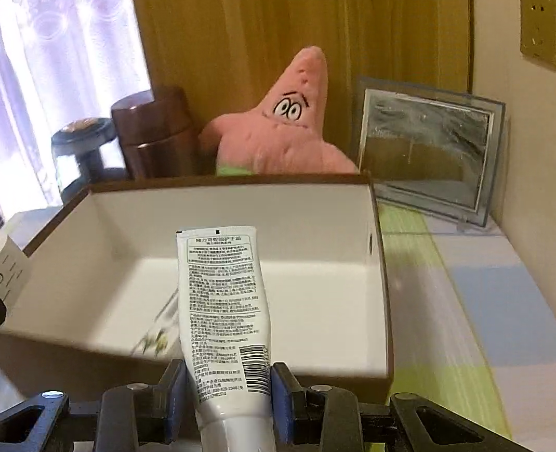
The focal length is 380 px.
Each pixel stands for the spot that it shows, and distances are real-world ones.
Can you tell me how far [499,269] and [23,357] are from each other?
518mm

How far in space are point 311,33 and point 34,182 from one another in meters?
1.52

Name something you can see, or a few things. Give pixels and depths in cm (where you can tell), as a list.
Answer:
- framed mirror [427,152]
- white tube [223,312]: 15.3 cm
- checked cloth [489,293]: 40.1 cm
- box [229,208]: 43.7 cm

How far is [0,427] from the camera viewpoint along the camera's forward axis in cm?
5.9

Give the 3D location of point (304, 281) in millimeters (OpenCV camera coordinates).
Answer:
(31, 62, 440)

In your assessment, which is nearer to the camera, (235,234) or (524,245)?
(235,234)

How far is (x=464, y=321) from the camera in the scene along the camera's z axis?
371 millimetres

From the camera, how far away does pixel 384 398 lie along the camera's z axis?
7.99 inches

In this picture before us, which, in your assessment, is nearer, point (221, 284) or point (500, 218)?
point (221, 284)

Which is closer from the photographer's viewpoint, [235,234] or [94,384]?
[235,234]

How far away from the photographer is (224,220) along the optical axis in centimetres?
44.8

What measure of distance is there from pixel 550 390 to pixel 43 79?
68.57 inches

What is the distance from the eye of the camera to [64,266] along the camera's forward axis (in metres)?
0.40

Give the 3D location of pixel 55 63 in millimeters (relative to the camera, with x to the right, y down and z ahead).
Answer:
(-849, -682, 1273)

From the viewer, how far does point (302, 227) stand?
1.443ft

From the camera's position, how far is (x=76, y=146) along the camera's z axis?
0.50 metres

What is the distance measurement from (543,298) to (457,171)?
20.5 cm

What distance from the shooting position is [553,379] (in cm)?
29.2
